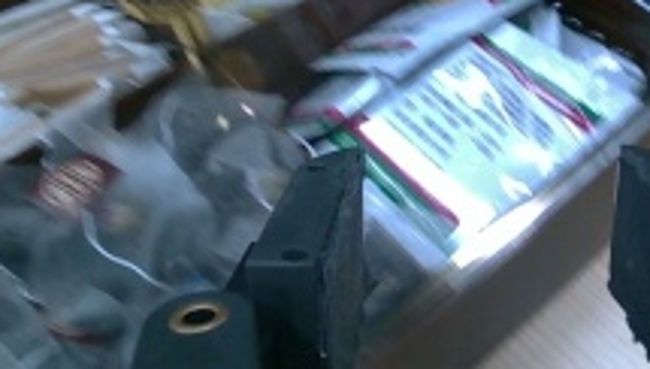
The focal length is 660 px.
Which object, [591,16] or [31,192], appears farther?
[591,16]

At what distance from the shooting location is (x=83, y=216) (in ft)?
0.610

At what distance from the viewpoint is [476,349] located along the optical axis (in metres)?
0.190

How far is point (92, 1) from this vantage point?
282mm

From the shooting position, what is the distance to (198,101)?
20.7cm

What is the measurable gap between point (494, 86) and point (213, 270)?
99 millimetres

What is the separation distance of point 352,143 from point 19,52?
13.7 cm

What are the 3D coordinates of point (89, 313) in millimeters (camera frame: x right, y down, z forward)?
(-56, 31, 173)

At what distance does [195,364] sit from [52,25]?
9.40 inches

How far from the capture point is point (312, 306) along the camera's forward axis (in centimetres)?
7.3

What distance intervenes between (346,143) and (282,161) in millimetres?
22

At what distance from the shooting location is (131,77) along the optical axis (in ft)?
0.736

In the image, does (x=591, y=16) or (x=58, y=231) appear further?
(x=591, y=16)

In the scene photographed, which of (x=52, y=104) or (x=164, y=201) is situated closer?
(x=164, y=201)

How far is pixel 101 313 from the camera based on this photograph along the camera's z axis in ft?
0.567

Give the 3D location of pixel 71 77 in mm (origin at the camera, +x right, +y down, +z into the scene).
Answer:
(-81, -36, 229)

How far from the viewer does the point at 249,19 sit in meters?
0.239

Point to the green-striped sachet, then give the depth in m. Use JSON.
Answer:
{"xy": [476, 113], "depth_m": 0.195}
